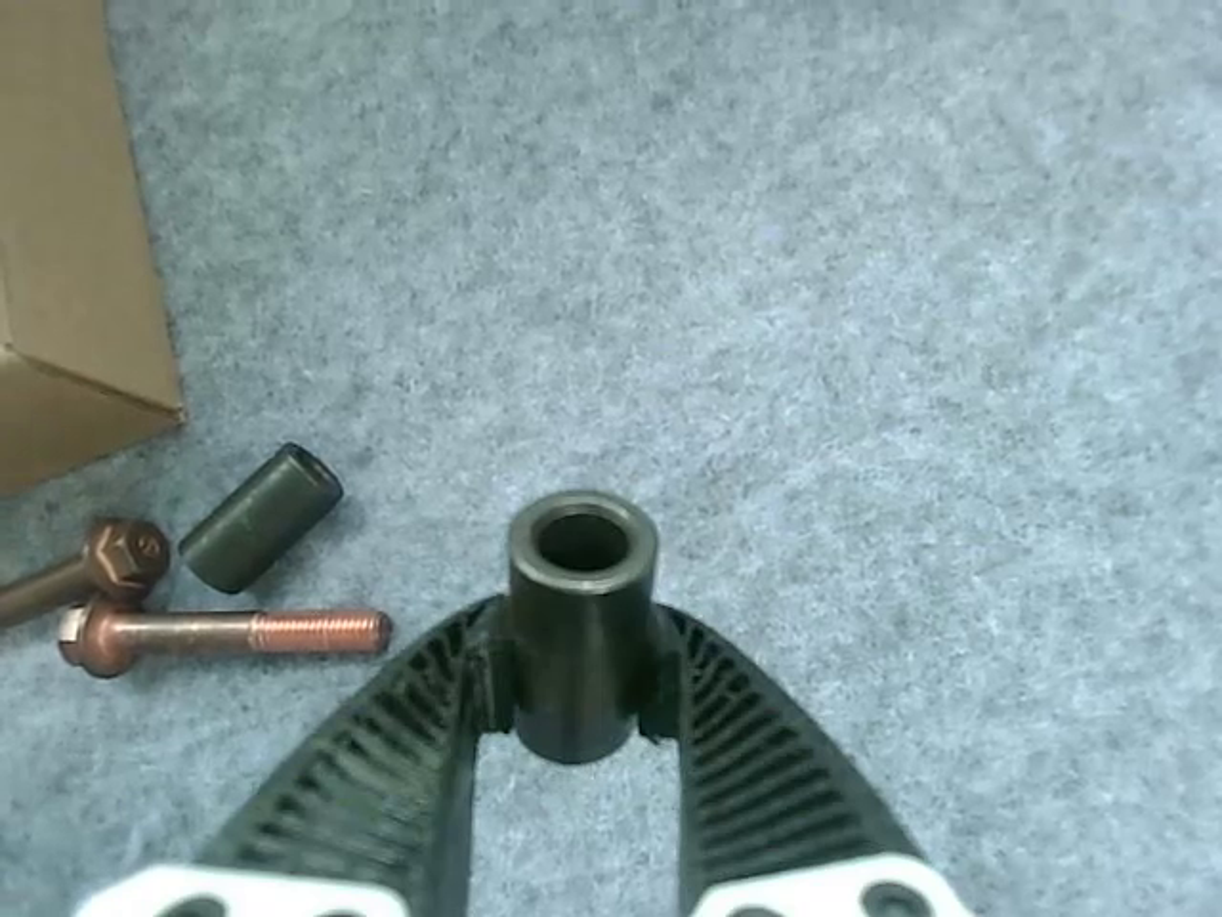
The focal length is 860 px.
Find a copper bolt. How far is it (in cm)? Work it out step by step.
Position in the image: (107, 635)
Edge pixels: (60, 637), (388, 637)
Apparent span = 388 - 60 = 328 px
Real span ≈ 7.5 cm
Distance from the camera = focal length · real span / apparent span = 860 · 7.5 / 328 = 19.7 cm
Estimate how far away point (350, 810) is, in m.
0.082
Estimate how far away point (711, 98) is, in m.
0.216
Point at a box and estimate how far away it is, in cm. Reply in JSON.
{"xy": [86, 358], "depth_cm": 19.1}
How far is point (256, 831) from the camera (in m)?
0.078
